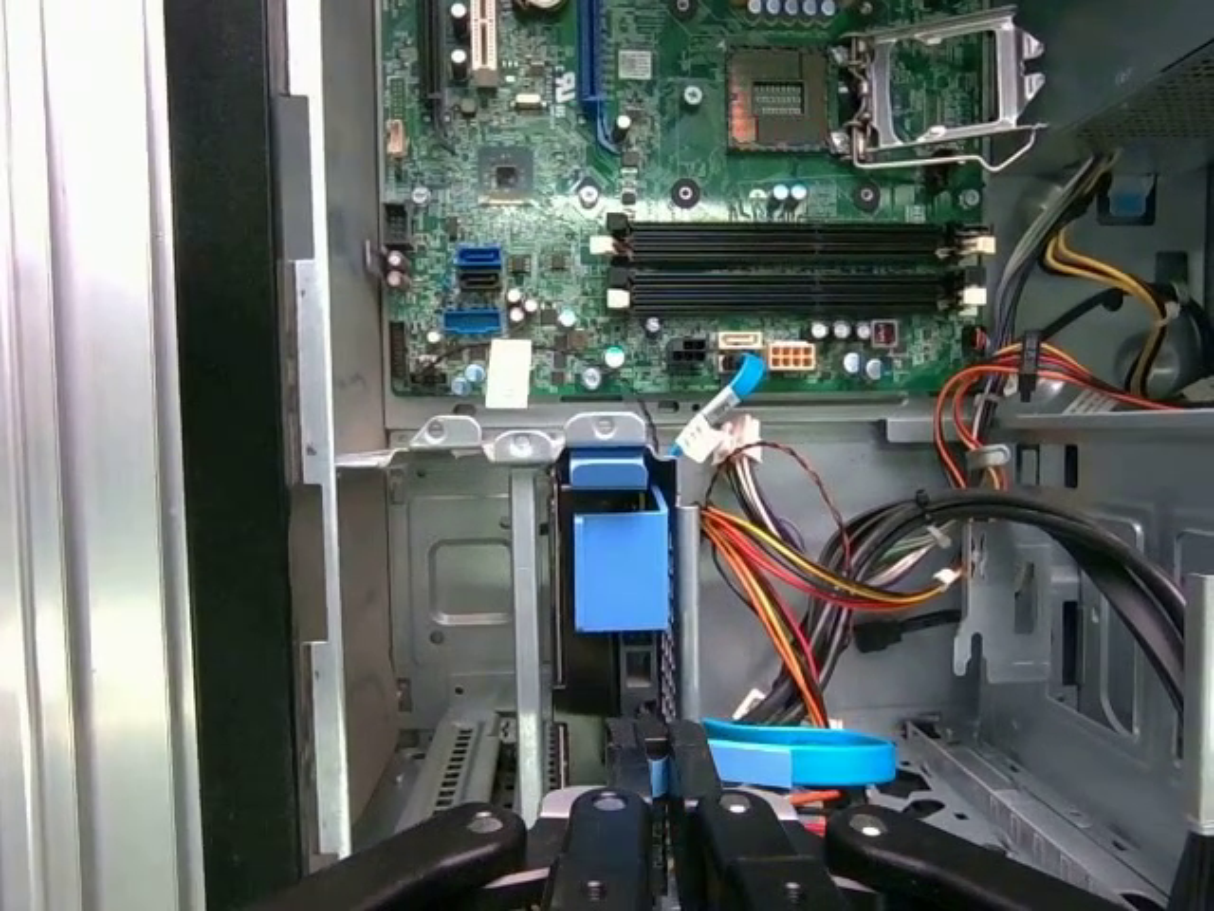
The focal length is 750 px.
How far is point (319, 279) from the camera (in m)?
0.150
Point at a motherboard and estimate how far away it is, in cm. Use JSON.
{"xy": [626, 188], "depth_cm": 30.2}
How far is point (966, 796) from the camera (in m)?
0.272
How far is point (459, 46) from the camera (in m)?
0.291
